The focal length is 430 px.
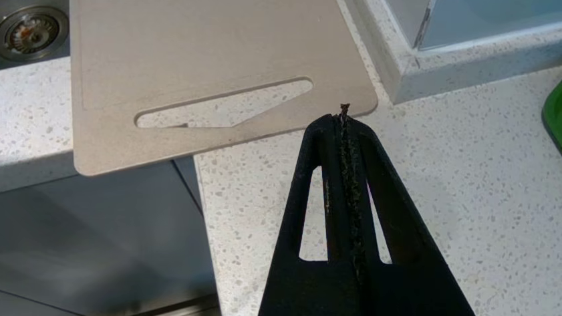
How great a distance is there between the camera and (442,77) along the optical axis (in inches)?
13.12

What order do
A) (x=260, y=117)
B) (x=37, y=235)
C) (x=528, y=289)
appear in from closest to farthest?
(x=528, y=289)
(x=260, y=117)
(x=37, y=235)

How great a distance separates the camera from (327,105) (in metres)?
0.352

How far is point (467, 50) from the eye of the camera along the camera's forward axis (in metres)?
0.323

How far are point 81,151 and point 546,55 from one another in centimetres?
38.6

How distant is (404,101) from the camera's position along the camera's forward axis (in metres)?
0.352

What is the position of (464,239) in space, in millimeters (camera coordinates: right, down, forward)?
(128, 57, 297)

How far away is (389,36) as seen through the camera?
0.326 metres

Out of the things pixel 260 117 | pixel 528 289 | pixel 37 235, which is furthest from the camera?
pixel 37 235

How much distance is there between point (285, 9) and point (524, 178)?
0.821 feet

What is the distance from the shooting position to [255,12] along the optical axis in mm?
399

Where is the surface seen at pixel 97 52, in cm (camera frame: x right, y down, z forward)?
(-16.3, -9.5, 38.9)

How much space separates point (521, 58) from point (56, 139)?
0.384 meters

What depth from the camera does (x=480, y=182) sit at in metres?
0.317

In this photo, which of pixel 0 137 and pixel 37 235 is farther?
pixel 37 235

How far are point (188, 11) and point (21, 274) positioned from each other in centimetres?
41.4

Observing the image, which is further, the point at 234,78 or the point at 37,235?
the point at 37,235

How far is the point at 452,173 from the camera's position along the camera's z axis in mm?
322

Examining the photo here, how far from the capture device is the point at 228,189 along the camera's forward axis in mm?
329

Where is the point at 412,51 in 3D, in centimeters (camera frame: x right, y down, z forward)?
(10.0, -8.1, 31.9)

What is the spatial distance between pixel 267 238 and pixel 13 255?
1.190ft

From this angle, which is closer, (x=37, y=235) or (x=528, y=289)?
(x=528, y=289)

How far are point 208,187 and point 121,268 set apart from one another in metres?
0.382
